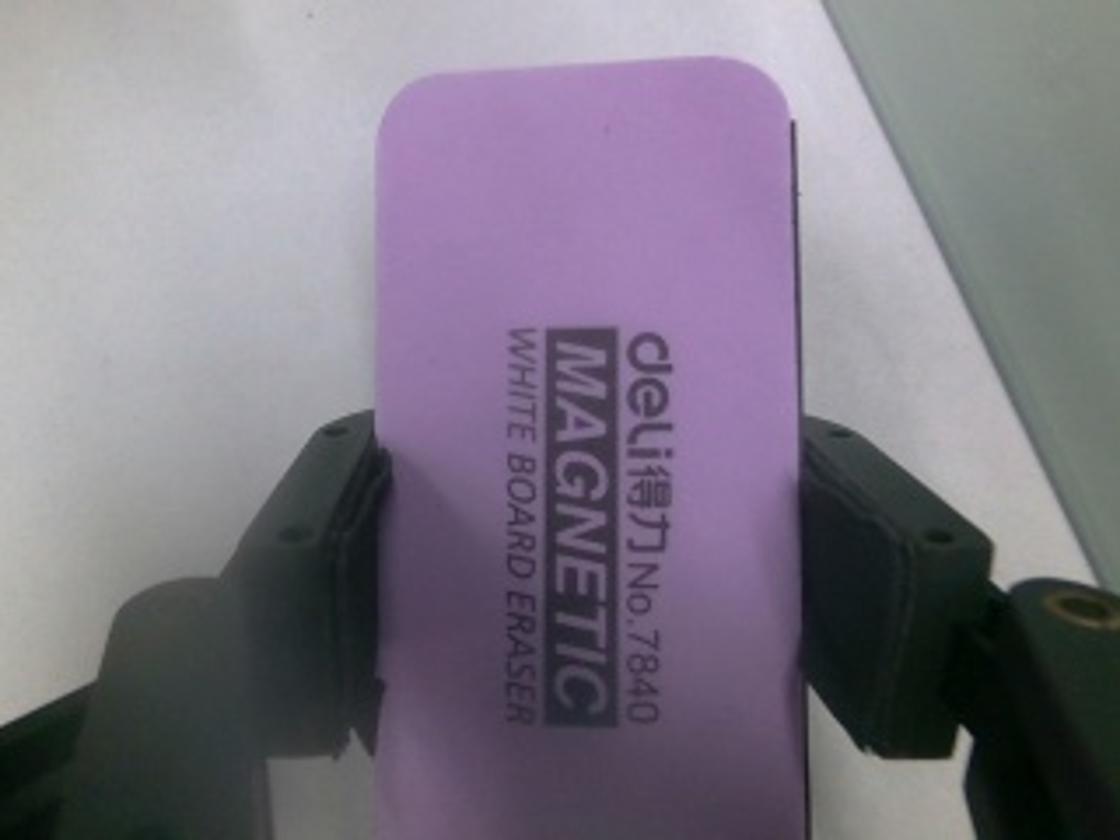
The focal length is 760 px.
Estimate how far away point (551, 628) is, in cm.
7.7
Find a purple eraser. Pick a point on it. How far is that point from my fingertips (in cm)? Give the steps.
Where the fingertips would meet: at (569, 478), depth: about 11.2 cm
Purple eraser: at (589, 351), depth: about 8.0 cm
Ahead = object depth - fingertip depth = 8.0 - 11.2 = -3.2 cm
Right of the fingertips: about 0.0 cm
Down from the fingertips: about -1.6 cm
Distance = sqrt(ahead^2 + right^2 + down^2) = sqrt((-3.2)^2 + 0.0^2 + (-1.6)^2) = 3.6 cm
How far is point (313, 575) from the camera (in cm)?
6.6
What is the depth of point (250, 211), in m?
0.14
